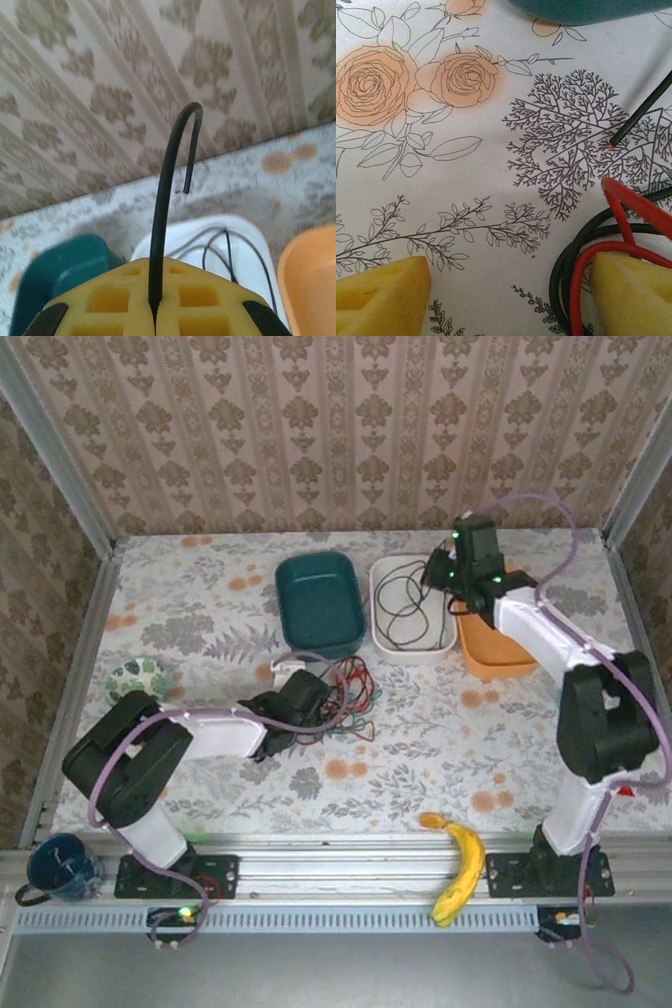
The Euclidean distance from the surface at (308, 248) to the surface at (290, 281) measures 3.7 cm.
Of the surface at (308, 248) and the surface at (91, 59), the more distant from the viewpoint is the surface at (91, 59).
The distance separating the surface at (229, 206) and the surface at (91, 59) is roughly 27.1 cm.
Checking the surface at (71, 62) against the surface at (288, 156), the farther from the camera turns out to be the surface at (288, 156).
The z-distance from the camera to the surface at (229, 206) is 39.6 cm.
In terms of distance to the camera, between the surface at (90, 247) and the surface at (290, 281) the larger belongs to the surface at (90, 247).
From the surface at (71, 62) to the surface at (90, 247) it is 26.4 cm.
